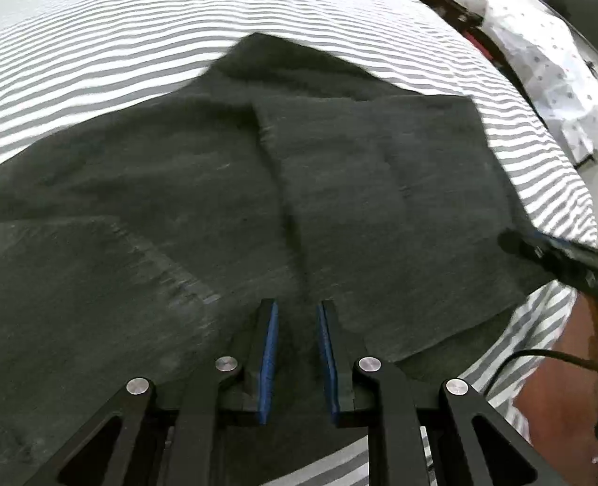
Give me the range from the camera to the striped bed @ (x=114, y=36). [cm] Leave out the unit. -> 14.4
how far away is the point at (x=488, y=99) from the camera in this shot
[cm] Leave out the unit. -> 28.2
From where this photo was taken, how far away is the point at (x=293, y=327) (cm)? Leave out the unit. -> 11.4
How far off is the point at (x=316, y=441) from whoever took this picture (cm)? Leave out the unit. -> 9.7
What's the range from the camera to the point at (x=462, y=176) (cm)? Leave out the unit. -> 18.1
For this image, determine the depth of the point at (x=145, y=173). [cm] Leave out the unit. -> 11.6
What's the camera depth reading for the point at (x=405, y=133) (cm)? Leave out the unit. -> 17.7
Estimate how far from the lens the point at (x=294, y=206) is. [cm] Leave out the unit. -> 13.1
